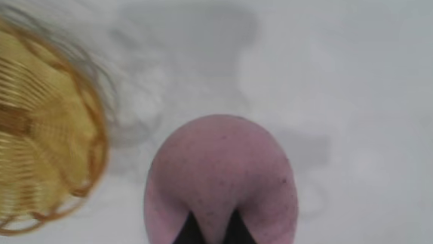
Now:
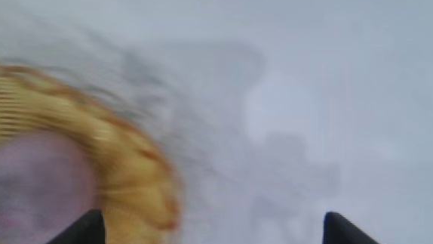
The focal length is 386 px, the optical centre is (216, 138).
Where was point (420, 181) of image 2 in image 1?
[369, 88]
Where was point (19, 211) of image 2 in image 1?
out of view
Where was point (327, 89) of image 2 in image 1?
out of view
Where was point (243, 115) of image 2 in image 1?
[186, 31]
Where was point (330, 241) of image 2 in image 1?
on the gripper
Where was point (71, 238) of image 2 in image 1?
on the gripper
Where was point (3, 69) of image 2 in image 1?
out of view
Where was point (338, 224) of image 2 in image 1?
on the gripper
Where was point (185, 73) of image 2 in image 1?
out of view
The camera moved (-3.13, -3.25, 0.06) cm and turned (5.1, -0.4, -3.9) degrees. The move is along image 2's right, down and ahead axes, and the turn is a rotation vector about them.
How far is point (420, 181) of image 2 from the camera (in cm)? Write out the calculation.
Same point in image 1: (369, 88)
Lens distortion: small
Corrected for the turn = (369, 88) rotated by (-5.1, 0.4, 3.9) degrees = (373, 133)
Parallax in y = 133 − 181 = -48 px
Pixels from centre = 133 − 138 = -5 px
Depth = (focal length × move down − pixels from centre × move ahead) / parallax = (386 × (-3.25) − (-5) × 0.06) / (-48) = (-1254.5 − (-0.3)) / (-48) = -1254.2 / (-48) = 26.1 cm
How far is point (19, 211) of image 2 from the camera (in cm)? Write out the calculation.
Same point in image 1: out of view, so can't triangulate
Estimated depth ≈ 21.3 cm
